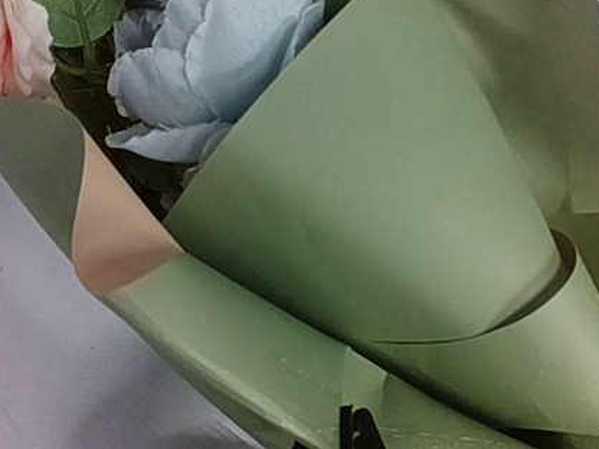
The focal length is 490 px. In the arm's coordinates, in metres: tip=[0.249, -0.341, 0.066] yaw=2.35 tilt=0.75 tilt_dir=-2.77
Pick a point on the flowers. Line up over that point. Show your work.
Flowers: at (212, 42)
Going straight down, the gripper lands at: (277, 373)
Gap right in the picture ≈ -0.030 m
Gap up in the picture ≈ 0.075 m
Picture right, in the arm's axes = (cos(yaw), sin(yaw)) = (cos(2.35), sin(2.35)) = (-0.703, 0.711)
Picture up, in the arm's axes = (-sin(yaw), cos(yaw)) = (-0.711, -0.703)
Move = gap right * picture right + gap up * picture up = -0.030 * (-0.703, 0.711) + 0.075 * (-0.711, -0.703) = (-0.032, -0.074) m
Goal = tip + move = (0.249, -0.341) + (-0.032, -0.074) = (0.217, -0.415) m
Length of the move = sqrt((-0.032)^2 + (-0.074)^2) = 0.081 m
Lined up before moving (within 0.02 m)? 0.081 >= 0.02, so no
